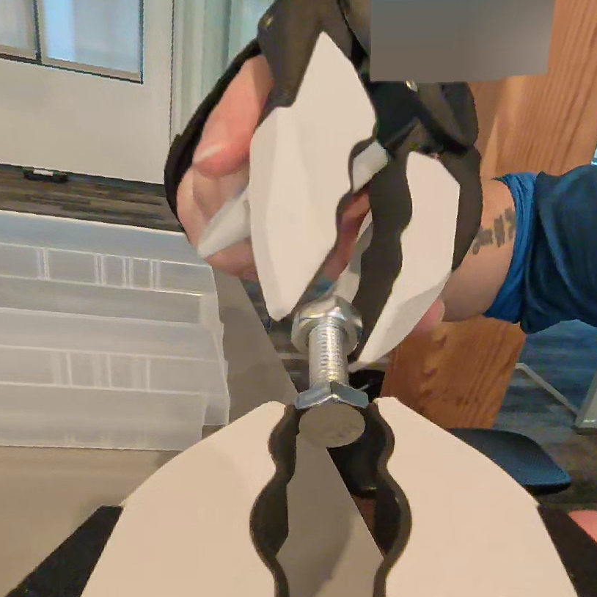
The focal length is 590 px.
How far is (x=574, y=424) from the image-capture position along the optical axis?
2258mm

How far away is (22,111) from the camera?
480.4cm

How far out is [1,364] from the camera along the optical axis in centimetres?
36.3

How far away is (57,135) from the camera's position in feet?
16.031

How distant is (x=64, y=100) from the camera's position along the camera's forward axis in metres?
4.840

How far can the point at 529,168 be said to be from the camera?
909 mm
